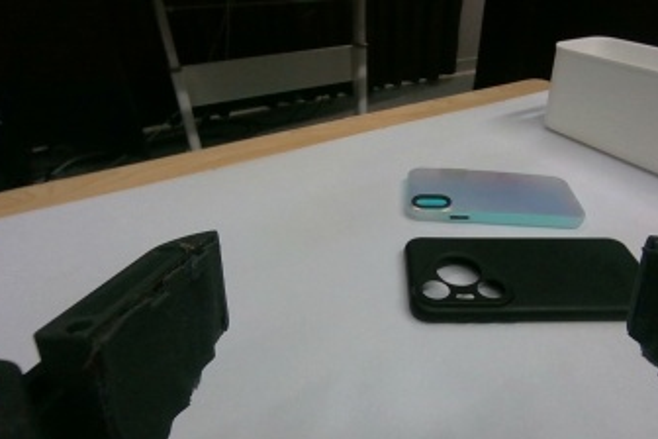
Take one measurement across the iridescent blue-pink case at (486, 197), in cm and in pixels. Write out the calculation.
Real size ≈ 14.7 cm
Opposite edges: (406, 192), (578, 203)
Apparent size = √((578 − 406)² + (203 − 192)²) = 172 px
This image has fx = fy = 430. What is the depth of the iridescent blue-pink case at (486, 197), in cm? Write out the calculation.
Distance = focal length × real size ÷ apparent size = 430 × 14.7 ÷ 172 = 36.8 cm
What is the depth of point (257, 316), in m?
0.262
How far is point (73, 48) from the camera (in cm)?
138.4
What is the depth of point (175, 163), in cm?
45.9
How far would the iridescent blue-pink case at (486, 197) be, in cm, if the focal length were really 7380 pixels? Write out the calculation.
Distance = focal length × real size ÷ apparent size = 7380 × 14.7 ÷ 172 = 630.7 cm
